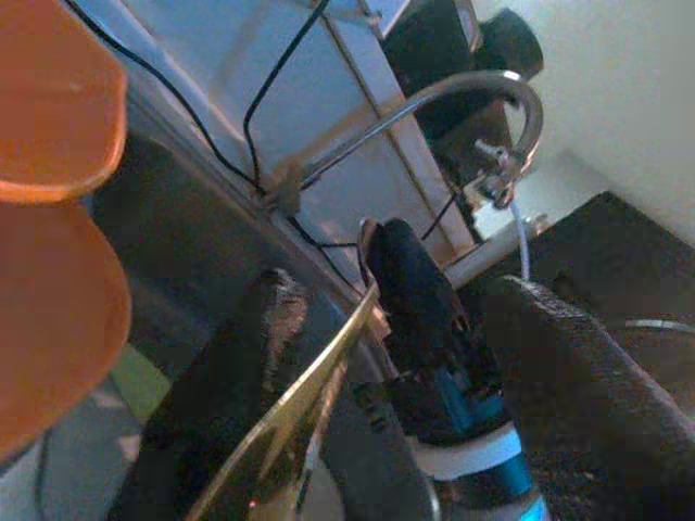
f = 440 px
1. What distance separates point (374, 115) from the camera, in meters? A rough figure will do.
about 0.59 meters
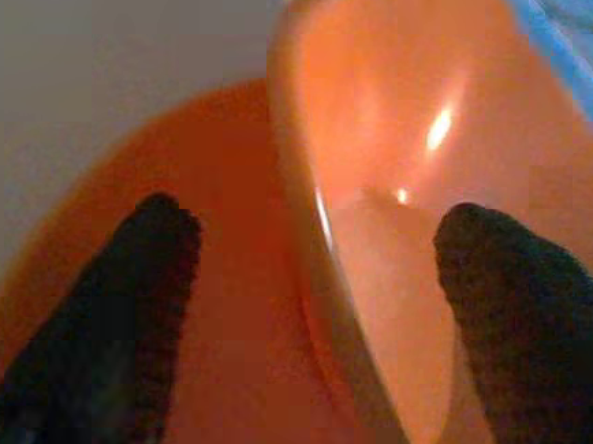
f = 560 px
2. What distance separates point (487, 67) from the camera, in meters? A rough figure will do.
about 0.19 meters
